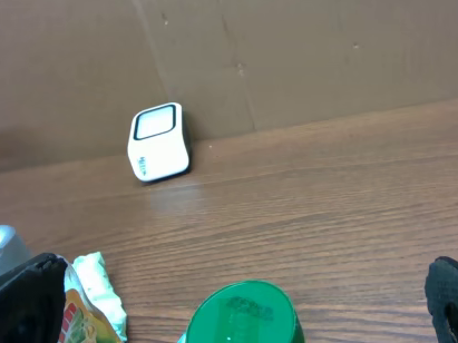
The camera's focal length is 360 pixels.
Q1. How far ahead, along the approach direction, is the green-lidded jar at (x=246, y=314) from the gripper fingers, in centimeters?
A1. 7.7 cm

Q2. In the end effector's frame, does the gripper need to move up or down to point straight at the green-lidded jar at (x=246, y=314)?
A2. down

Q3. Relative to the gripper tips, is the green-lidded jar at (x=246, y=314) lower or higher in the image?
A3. lower

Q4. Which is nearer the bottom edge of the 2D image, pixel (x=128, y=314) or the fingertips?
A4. pixel (x=128, y=314)

